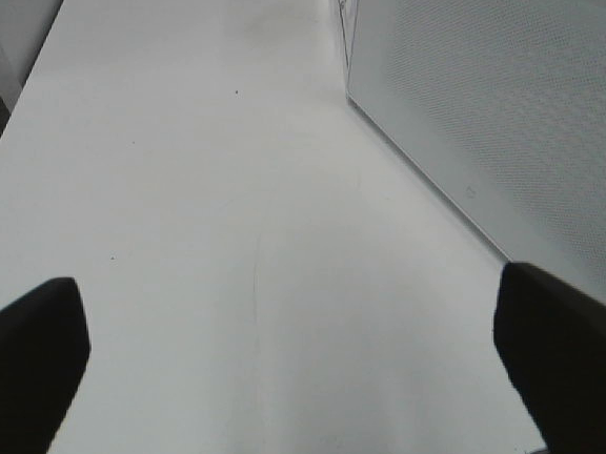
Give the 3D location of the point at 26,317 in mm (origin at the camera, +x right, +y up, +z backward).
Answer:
(-51, -17, -97)

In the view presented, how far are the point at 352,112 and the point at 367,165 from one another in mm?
77

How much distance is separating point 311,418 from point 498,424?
4.93 inches

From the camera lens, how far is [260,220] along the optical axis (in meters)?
0.458

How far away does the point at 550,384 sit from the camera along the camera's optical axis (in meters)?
0.104

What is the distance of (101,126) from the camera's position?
0.526 metres

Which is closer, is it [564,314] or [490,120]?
[564,314]

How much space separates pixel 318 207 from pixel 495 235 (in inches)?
5.90

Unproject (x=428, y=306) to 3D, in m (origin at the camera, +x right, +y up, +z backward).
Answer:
(0.098, -0.062, -0.411)

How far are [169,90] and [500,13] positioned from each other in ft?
1.169

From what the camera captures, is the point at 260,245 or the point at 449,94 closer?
the point at 449,94

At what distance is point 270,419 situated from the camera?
0.357 meters

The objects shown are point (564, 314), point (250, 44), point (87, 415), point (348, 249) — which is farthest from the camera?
point (250, 44)

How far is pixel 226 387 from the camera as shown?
37.0 cm

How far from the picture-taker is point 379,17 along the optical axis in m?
0.447

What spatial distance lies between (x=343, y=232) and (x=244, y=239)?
0.086 metres

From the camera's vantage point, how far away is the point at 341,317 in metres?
0.403

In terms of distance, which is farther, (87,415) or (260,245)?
(260,245)

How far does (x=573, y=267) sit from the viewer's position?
35.9 centimetres

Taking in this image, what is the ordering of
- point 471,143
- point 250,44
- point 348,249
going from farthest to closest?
point 250,44, point 348,249, point 471,143

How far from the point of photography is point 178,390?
0.367 metres

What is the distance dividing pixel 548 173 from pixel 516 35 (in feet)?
0.301

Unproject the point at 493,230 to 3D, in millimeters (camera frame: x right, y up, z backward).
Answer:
(154, -3, -425)
